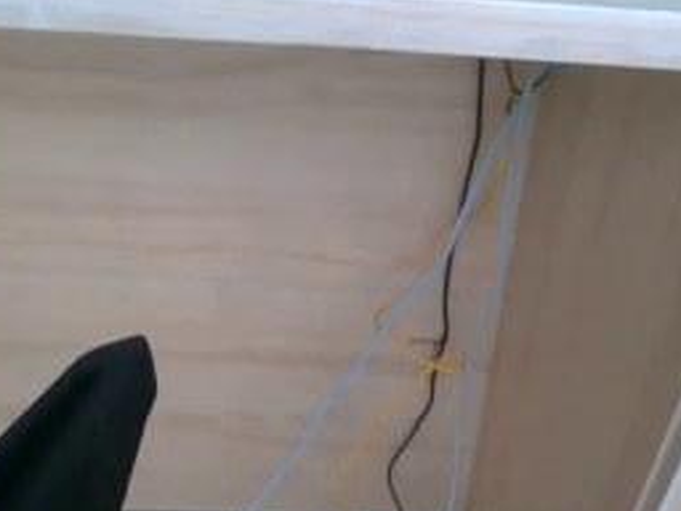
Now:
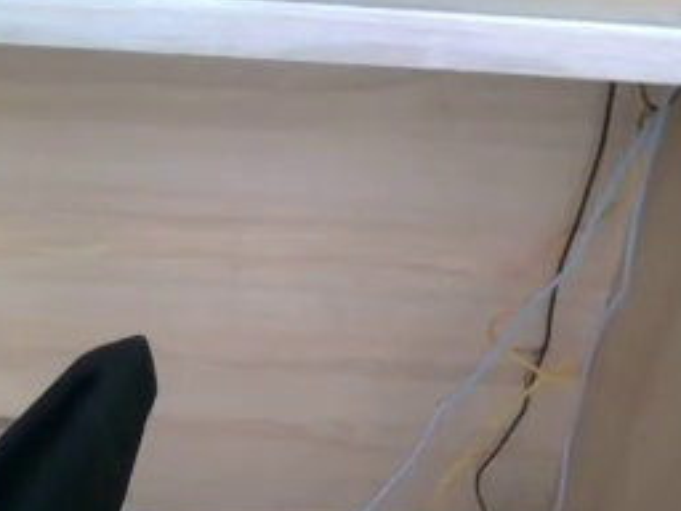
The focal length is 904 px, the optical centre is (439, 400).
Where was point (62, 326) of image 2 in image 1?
out of view
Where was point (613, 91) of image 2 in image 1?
[486, 76]
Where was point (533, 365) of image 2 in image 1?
[429, 356]
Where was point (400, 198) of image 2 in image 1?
[283, 184]
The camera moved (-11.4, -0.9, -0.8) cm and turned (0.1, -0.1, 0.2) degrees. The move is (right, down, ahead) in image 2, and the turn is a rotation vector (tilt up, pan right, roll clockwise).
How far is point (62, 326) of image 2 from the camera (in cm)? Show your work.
Same point in image 1: out of view, so can't triangulate
Depth by eye ≈ 100.2 cm
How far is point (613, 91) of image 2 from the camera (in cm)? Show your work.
Same point in image 1: (486, 76)
Lens distortion: small
With the camera's turn undone = (486, 76) rotated by (-0.1, 0.1, -0.2) degrees = (486, 78)
Parallax in x = 486 - 613 = -127 px
Pixels from centre = 486 - 439 = 47 px
Depth = (focal length × move right - pixels from centre × move ahead) / parallax = (904 × (-11.4) - 47 × (-0.8)) / (-127) = (-10305.6 - (-37.6)) / (-127) = -10268 / (-127) = 80.9 cm
